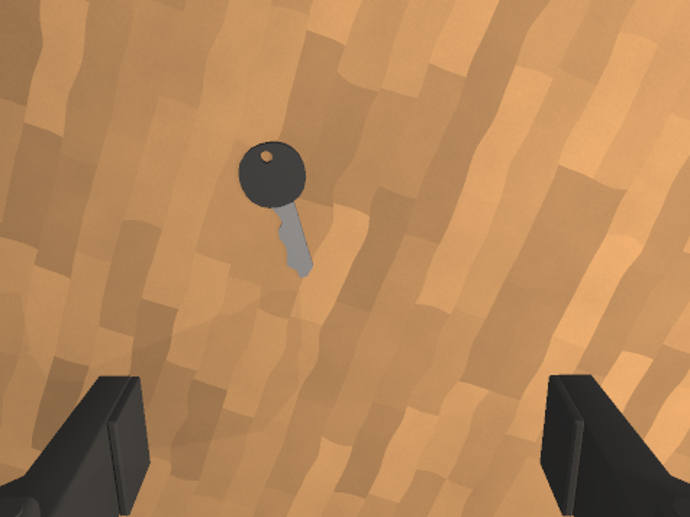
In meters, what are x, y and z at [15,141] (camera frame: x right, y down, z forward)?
(-0.106, -0.038, 0.214)

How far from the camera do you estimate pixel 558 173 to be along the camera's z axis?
0.726ft

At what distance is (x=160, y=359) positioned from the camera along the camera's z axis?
24.5cm

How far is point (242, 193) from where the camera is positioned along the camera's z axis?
0.222 m

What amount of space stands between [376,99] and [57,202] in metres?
0.110

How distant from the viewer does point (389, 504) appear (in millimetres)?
271

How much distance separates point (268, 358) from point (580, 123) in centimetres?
13.2

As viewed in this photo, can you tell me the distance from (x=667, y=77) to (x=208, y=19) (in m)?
0.142

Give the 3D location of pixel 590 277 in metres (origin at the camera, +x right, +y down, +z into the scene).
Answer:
(0.084, 0.006, 0.235)

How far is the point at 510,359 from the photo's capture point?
24.7 cm

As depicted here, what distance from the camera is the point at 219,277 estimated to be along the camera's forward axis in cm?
23.3

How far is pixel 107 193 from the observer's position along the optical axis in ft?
0.725

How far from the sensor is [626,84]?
21.1 centimetres
